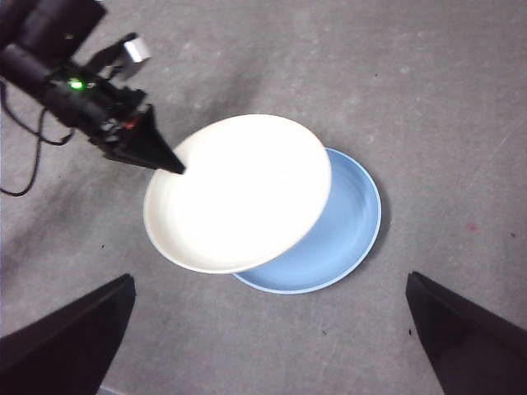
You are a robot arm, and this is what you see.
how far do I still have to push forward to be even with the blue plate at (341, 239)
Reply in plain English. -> Approx. 0.273 m.
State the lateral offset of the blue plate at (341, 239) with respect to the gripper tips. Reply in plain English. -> 0.081 m right, more or less.
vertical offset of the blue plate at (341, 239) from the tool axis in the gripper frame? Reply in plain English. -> The TCP, moving up or down in the gripper's frame to center on the blue plate at (341, 239), needs to go 0.127 m down.
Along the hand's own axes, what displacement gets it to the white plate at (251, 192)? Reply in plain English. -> The gripper should go 0.020 m left, 0.067 m down and 0.264 m forward.
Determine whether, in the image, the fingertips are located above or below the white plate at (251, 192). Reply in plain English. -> The fingertips appear below the white plate at (251, 192) in the image.
